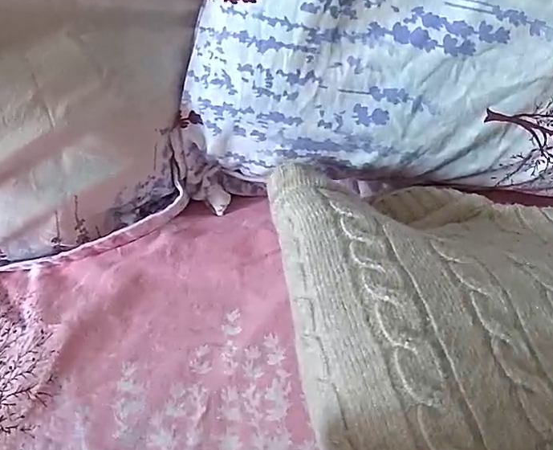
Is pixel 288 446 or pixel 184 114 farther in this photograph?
pixel 184 114

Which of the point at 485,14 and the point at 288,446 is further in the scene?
the point at 485,14

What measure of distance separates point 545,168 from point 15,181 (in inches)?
10.59

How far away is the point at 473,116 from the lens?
0.225m

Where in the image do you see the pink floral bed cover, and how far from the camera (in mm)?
[92,391], 177 mm

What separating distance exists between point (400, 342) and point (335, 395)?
0.082 feet

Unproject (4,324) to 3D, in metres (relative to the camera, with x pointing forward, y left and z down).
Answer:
(0.205, 0.130, 0.037)

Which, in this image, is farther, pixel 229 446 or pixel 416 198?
pixel 416 198

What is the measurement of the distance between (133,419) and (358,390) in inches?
3.53

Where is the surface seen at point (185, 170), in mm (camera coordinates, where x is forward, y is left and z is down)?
(256, 48, -29)

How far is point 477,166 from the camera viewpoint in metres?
0.248

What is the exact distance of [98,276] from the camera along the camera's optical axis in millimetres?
230

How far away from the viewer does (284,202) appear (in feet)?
0.706

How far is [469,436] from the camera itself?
0.109 meters

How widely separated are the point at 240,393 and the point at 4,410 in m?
0.099

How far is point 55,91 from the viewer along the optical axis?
0.200 m

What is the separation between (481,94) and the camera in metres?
0.219

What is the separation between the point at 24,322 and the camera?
205 millimetres
